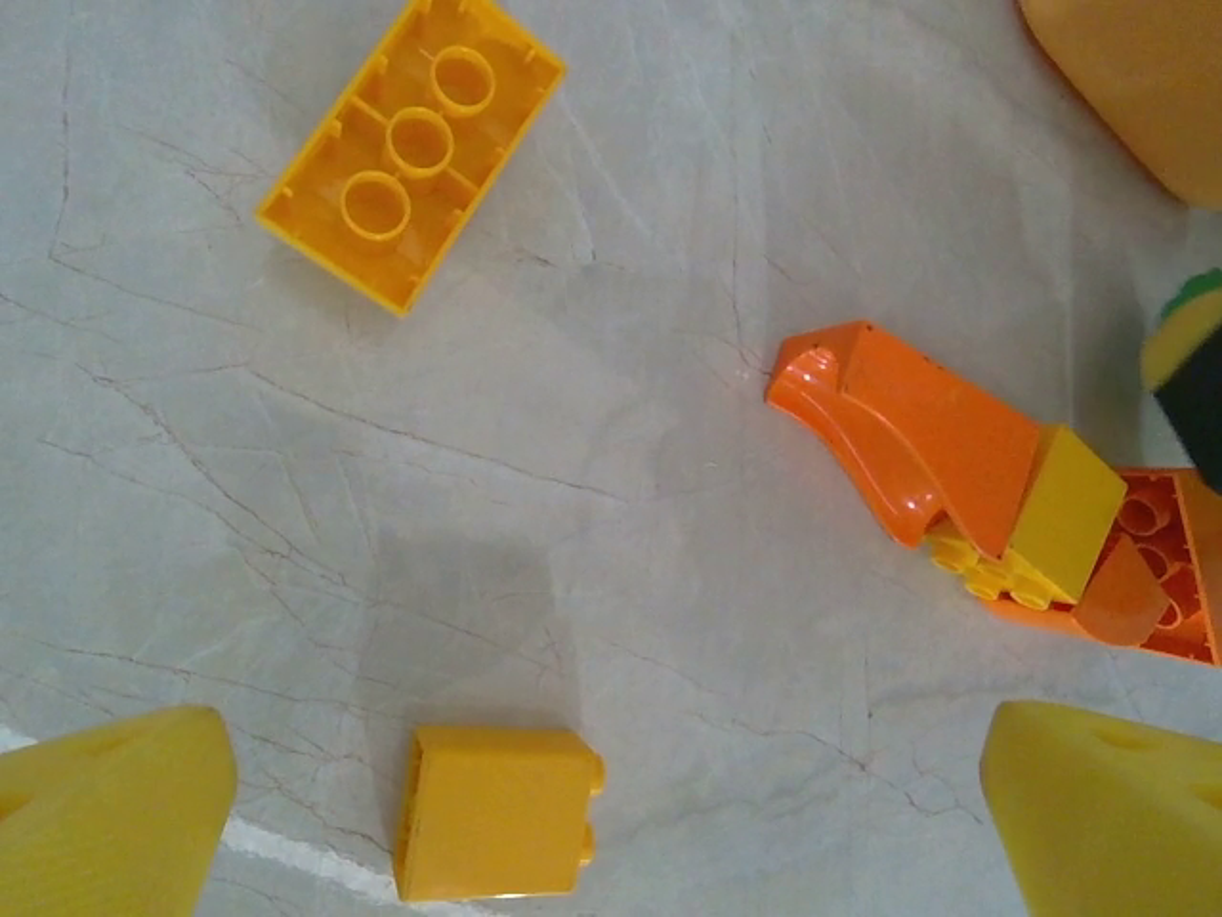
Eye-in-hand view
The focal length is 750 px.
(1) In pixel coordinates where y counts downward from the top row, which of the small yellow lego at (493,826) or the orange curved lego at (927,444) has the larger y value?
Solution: The small yellow lego.
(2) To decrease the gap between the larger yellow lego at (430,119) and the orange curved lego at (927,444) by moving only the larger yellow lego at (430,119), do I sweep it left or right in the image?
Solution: Right.
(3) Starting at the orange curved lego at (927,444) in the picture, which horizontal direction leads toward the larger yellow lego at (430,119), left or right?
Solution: Left.
